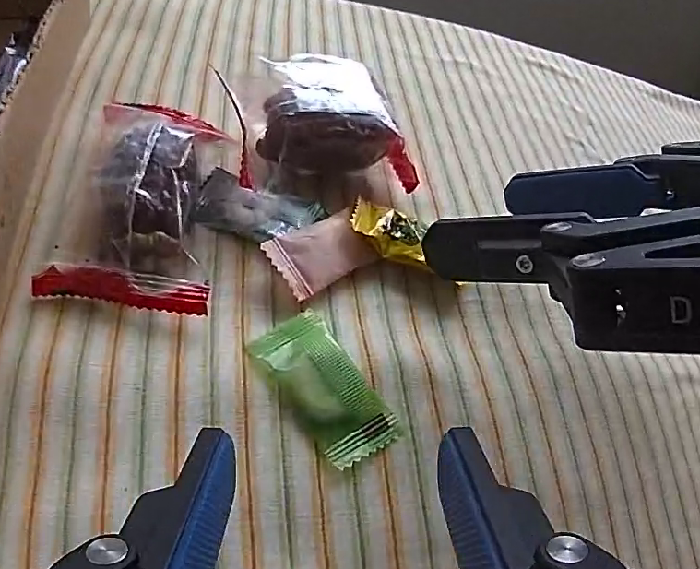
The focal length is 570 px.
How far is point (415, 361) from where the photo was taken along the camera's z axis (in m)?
0.175

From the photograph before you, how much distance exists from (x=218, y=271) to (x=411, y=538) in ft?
0.326

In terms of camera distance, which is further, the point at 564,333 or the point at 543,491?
the point at 564,333

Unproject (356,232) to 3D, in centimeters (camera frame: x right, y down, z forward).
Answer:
(0.2, -1.7, 18.9)

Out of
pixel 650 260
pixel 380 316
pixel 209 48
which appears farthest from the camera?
pixel 209 48

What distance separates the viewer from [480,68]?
305 millimetres

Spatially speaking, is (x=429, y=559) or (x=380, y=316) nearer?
(x=429, y=559)

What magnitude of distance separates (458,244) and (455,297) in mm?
40

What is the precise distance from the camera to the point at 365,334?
0.178m

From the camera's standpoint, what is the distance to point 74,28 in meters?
0.189

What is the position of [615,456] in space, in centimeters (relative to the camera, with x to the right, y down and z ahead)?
(9.2, 5.8, 17.4)

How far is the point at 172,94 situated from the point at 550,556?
21.7cm

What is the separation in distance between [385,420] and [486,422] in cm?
3.4

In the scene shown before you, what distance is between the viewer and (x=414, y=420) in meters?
0.162

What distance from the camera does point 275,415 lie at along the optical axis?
0.152 m

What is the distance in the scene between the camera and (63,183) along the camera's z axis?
0.179 meters

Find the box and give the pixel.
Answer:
(17,200)

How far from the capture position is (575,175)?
0.616ft
